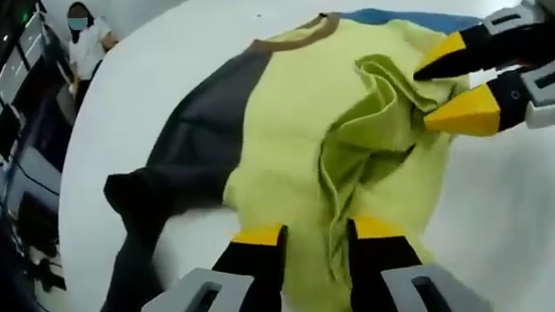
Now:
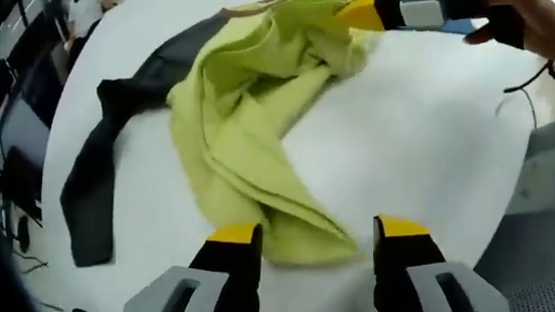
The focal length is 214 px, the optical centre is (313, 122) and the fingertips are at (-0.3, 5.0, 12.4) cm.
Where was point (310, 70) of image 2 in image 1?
[424, 134]
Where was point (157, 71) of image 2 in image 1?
[186, 142]
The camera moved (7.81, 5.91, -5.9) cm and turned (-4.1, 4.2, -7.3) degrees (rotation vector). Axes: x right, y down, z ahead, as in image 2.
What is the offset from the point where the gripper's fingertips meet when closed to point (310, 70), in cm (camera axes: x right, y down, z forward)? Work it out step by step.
Same point in image 1: (424, 134)
Lens distortion: too large to triangulate
Depth by eye ≈ 21.3 cm
Right of the camera = (x - centre x) × depth / focal length = (310 - 313) × 21.3 / 214 = -0.3 cm
Down from the camera = (y - centre y) × depth / focal length = (70 - 122) × 21.3 / 214 = -5.2 cm
From the fingertips = (right, down, depth) - fingertips = (-0.3, -5.2, 21.3) - (-0.3, 5.0, 12.4) = (0.0, -10.2, 8.9) cm
Would the fingertips close on that exact spot? no
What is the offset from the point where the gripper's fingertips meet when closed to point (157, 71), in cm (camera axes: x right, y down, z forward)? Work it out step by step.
Same point in image 1: (186, 142)
Lens distortion: too large to triangulate
Depth by eye ≈ 22.0 cm
Right of the camera ≈ -20.4 cm
Down from the camera ≈ -6.6 cm
From the fingertips = (right, down, depth) - fingertips = (-20.4, -6.6, 22.0) - (-0.3, 5.0, 12.4) = (-20.1, -11.6, 9.6) cm
Would the fingertips close on that exact spot? no
